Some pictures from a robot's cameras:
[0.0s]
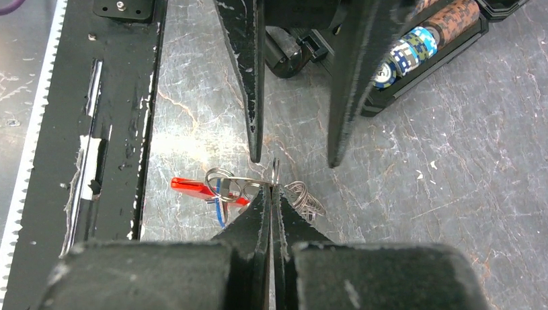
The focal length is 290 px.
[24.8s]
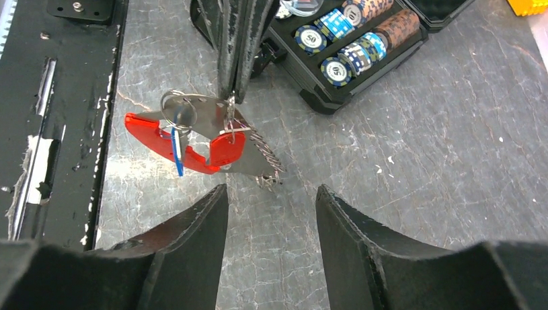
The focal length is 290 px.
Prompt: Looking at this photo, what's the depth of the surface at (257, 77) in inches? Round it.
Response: 15 in.

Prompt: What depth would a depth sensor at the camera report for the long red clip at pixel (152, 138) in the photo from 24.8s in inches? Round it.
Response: 8 in.

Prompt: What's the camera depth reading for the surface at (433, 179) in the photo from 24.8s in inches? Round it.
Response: 16 in.

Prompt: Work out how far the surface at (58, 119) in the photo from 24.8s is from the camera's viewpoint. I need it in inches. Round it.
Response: 13 in.

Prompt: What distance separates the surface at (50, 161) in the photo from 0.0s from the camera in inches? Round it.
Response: 13 in.

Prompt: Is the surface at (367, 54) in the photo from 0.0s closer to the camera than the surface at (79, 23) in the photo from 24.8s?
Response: Yes.

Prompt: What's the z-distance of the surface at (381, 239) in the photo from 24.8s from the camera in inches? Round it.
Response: 3 in.

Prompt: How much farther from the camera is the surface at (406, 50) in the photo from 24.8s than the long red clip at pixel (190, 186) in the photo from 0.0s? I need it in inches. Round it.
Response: 7 in.

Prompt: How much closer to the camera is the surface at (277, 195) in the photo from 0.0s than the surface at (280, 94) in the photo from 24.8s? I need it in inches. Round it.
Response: 10 in.

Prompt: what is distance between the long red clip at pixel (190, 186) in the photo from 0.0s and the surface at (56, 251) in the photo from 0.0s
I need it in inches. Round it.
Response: 8 in.

